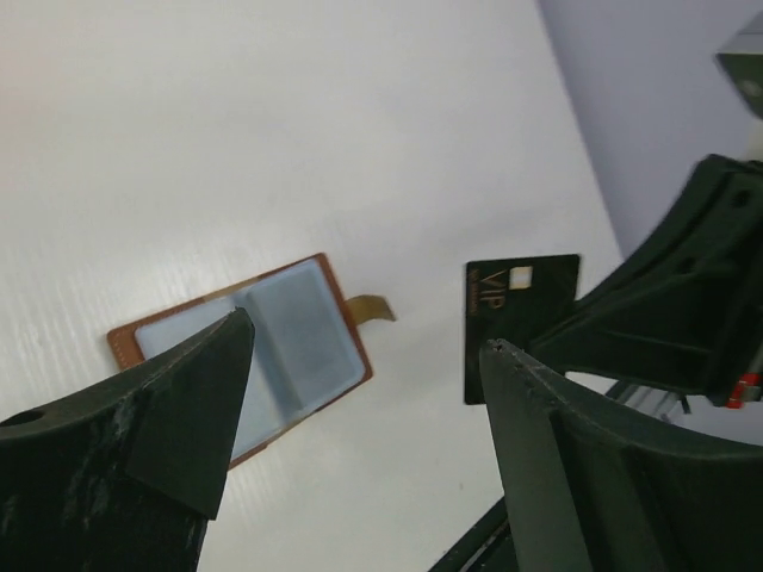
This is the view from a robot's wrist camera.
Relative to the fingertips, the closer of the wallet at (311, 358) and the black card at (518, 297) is the black card.
